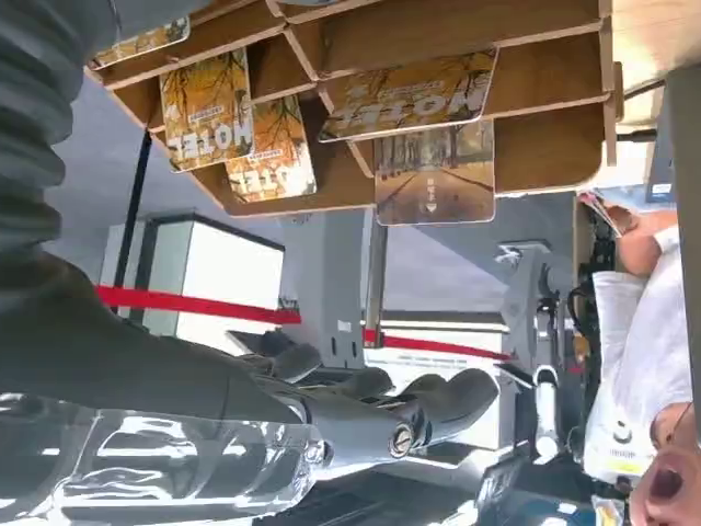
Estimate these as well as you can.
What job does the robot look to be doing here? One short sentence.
It seems to be handling hotel key cards in a wooden slotted rack.
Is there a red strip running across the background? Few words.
Yes, there's a red strip.
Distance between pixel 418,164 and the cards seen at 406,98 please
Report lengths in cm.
5.1 centimetres
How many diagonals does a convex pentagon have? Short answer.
Five diagonals
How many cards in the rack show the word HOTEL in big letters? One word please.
Three
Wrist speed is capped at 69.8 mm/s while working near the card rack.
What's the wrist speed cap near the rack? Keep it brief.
69.8 mm/s
